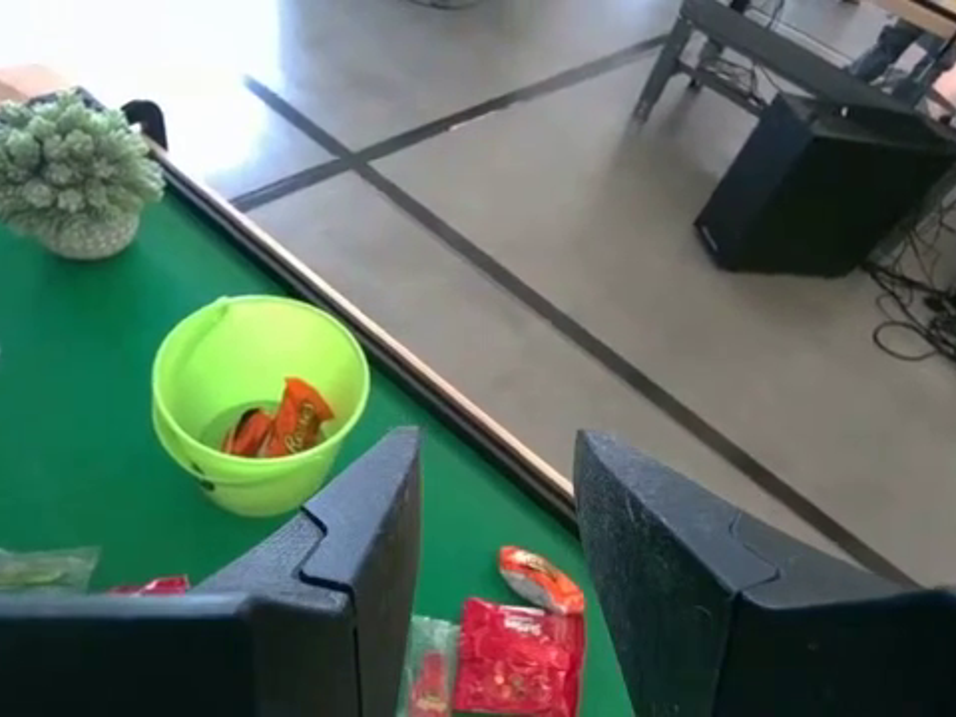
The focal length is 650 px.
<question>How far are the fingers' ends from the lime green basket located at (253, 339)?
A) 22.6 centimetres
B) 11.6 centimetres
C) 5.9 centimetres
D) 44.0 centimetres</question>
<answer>D)</answer>
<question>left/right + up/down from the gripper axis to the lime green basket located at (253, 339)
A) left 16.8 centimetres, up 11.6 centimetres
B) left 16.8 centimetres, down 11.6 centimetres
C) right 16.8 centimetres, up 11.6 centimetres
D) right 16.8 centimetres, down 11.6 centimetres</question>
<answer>B)</answer>
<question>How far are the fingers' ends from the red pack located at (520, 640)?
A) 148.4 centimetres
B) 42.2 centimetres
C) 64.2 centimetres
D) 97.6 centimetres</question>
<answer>B)</answer>
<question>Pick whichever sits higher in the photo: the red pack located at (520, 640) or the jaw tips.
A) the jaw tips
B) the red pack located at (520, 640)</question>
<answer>A)</answer>
